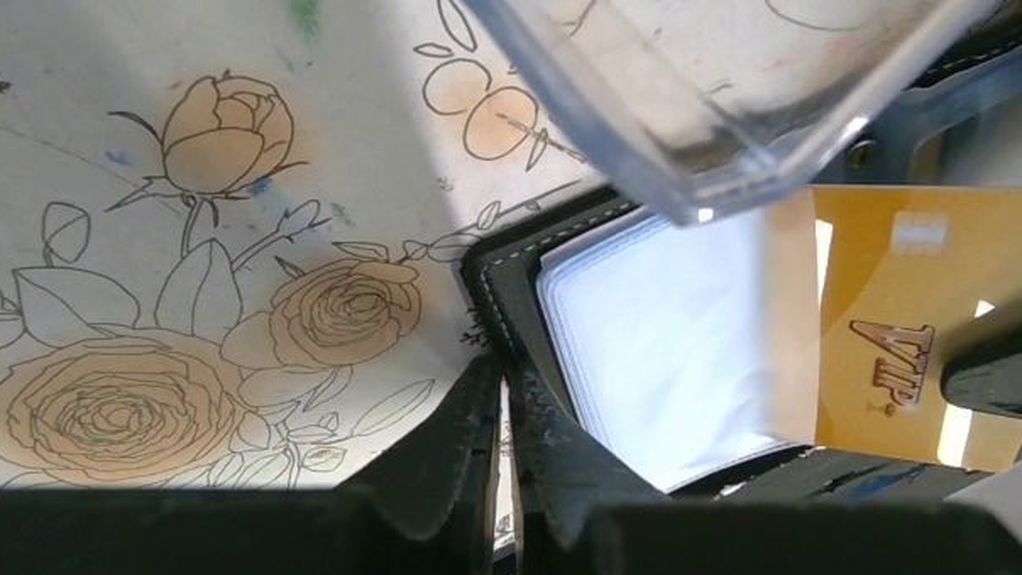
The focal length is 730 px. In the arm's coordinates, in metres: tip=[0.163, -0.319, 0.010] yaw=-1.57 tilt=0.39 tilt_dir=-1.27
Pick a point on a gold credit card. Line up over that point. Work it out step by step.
Gold credit card: at (953, 261)
Where the gripper would land: (498, 365)
Error right in the image ≈ 0.082 m
Error up in the image ≈ 0.025 m
Image right, in the arm's axes = (cos(yaw), sin(yaw)) = (cos(-1.57), sin(-1.57)) = (0.001, -1.000)
Image up, in the arm's axes = (-sin(yaw), cos(yaw)) = (1.000, 0.001)
Move = error right × image right + error up × image up = 0.082 × (0.001, -1.000) + 0.025 × (1.000, 0.001) = (0.025, -0.082) m
Target = tip + move = (0.163, -0.319) + (0.025, -0.082) = (0.188, -0.401) m
Distance to move = √(0.025² + (-0.082)²) = 0.086 m
Lined up to begin with (within 0.02 m)? 0.086 ≥ 0.02, so no
